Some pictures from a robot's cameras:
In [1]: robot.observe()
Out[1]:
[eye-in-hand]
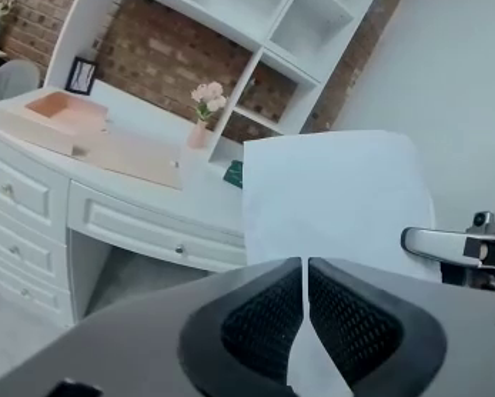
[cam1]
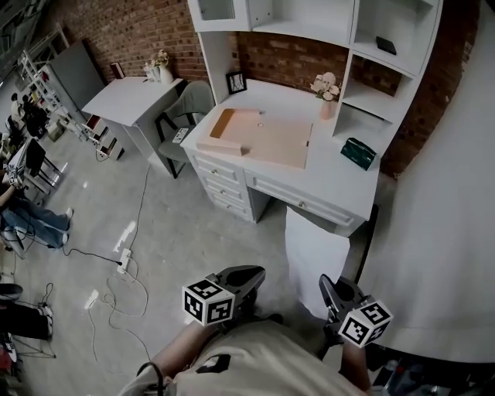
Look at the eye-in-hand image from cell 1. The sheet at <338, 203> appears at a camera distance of 7.6 in.
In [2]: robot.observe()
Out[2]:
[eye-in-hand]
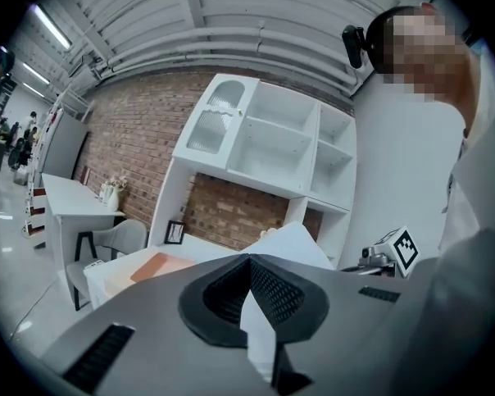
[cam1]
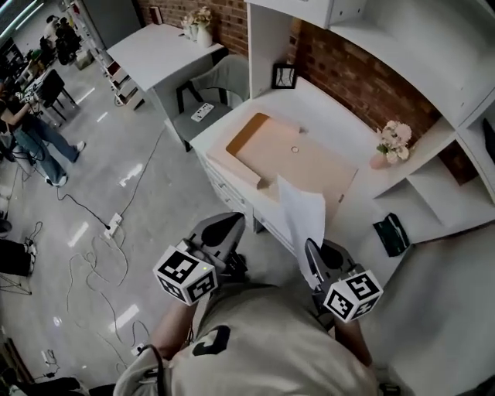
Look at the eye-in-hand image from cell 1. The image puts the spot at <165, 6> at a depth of 30.1 in.
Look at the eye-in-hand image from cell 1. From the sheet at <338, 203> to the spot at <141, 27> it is 45.6 in.
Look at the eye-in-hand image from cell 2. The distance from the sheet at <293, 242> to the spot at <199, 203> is 31.2 in.
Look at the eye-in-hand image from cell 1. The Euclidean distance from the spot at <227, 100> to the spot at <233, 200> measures 17.2 in.
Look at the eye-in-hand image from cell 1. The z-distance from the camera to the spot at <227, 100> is 33.8 in.
